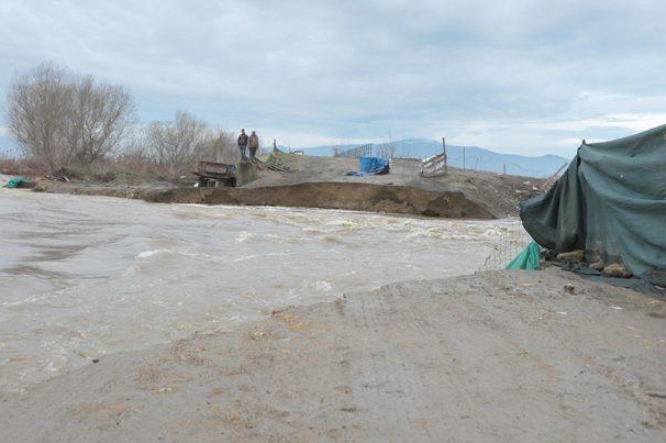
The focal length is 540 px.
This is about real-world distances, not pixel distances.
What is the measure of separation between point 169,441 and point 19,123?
5290 cm

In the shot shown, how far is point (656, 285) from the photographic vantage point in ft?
16.7

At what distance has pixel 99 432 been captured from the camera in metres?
2.52

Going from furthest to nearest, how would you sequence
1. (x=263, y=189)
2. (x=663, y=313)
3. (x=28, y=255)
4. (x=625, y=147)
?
(x=263, y=189) → (x=28, y=255) → (x=625, y=147) → (x=663, y=313)

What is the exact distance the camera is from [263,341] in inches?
155

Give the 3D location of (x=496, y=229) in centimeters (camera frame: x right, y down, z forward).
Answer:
(489, 23, 1601)

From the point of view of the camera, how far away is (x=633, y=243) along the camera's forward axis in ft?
18.0

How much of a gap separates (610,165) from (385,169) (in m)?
20.9

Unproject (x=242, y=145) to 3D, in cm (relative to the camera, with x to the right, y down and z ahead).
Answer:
(-479, -400, 2831)

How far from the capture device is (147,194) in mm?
25382

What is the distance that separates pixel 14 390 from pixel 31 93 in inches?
2029

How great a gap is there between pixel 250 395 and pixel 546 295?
11.3 feet

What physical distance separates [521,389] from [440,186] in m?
20.0

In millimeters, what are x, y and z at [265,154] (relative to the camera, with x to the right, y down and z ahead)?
(-5578, -5535, 44248)

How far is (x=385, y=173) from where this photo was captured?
2666cm

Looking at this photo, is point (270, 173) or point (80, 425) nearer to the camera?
point (80, 425)

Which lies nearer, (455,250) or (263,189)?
(455,250)

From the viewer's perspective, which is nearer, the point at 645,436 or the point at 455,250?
the point at 645,436

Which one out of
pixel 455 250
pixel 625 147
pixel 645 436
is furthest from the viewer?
pixel 455 250

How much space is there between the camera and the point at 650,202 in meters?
5.21

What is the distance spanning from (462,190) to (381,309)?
694 inches

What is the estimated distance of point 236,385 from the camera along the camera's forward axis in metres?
3.07

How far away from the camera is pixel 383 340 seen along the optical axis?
3902mm
